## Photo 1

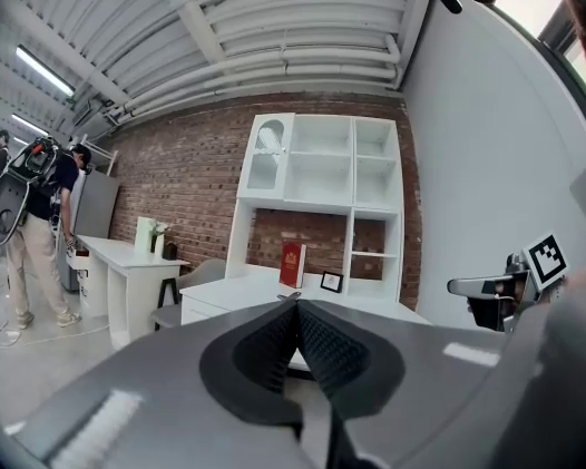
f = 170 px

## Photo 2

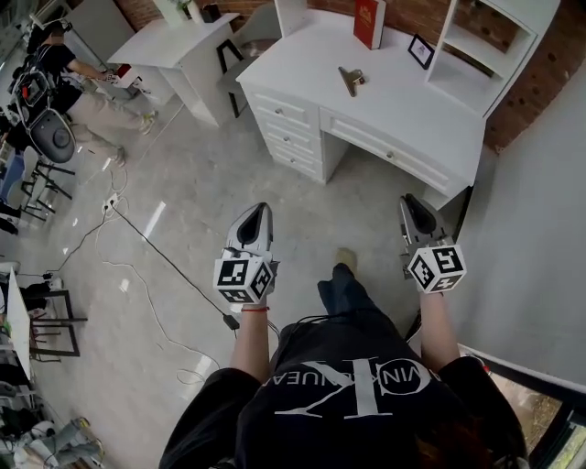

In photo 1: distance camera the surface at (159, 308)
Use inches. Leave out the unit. 39.4
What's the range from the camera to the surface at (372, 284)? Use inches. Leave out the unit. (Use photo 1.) 41.4
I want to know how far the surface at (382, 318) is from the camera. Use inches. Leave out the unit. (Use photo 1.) 3.1
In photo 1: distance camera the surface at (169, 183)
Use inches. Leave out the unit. 59.8
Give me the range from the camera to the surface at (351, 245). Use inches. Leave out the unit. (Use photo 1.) 35.0
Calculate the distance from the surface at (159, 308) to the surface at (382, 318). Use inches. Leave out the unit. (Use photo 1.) 57.6
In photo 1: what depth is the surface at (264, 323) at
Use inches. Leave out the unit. 3.1
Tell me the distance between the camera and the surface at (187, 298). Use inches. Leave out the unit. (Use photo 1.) 24.4
